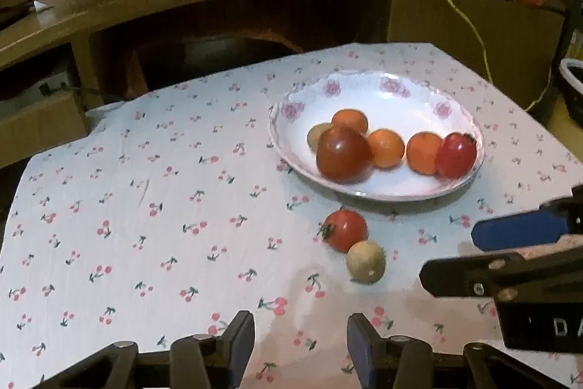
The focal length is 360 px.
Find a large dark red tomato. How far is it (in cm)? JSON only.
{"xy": [343, 154], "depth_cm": 24.8}
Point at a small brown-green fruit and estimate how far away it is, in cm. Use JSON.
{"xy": [365, 261], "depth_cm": 21.5}
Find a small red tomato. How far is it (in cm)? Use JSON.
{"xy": [345, 230], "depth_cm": 22.8}
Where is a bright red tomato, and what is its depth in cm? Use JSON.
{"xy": [457, 155], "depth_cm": 23.5}
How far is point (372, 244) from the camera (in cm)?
22.0
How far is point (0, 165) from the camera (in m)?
0.313
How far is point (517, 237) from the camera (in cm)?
16.0
